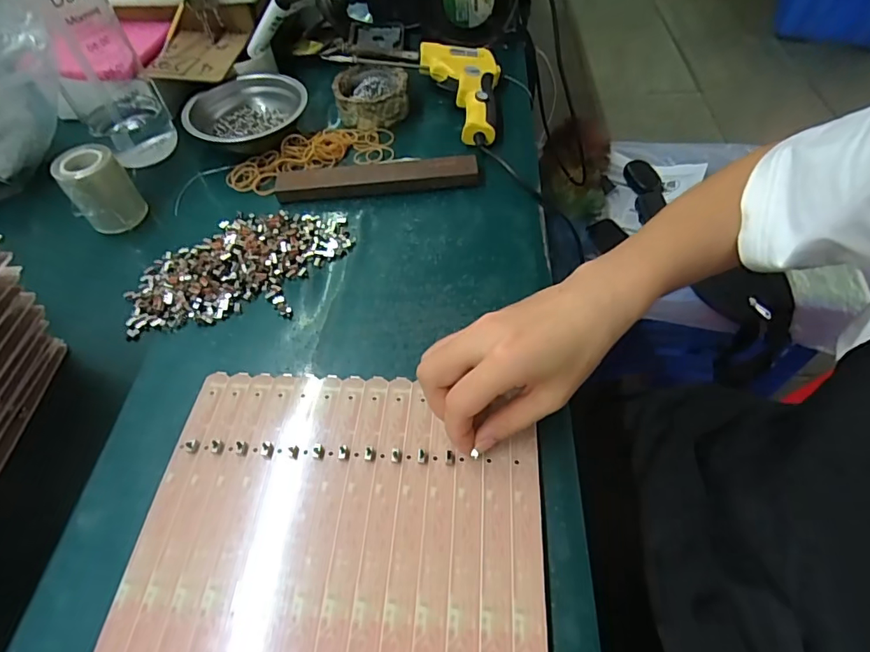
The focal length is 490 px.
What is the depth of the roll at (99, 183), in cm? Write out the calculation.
Endpoints: (69, 148), (129, 231)
Physical size ~ 9.5 cm
Apparent size = sqrt((129 - 69)**2 + (231 - 148)**2) = 102 px
Distance = focal length * physical size / apparent size = 490 * 9.5 / 102 = 45.6 cm
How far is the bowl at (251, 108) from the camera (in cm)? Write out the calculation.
Endpoints: (190, 135), (305, 87)
Physical size ~ 13.5 cm
Apparent size = sqrt((305 - 190)**2 + (135 - 87)**2) = 125 px
Distance = focal length * physical size / apparent size = 490 * 13.5 / 125 = 52.9 cm
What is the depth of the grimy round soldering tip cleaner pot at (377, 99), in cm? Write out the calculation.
Endpoints: (333, 96), (409, 96)
Physical size ~ 8.4 cm
Apparent size = 409 - 333 = 76 px
Distance = focal length * physical size / apparent size = 490 * 8.4 / 76 = 54.2 cm
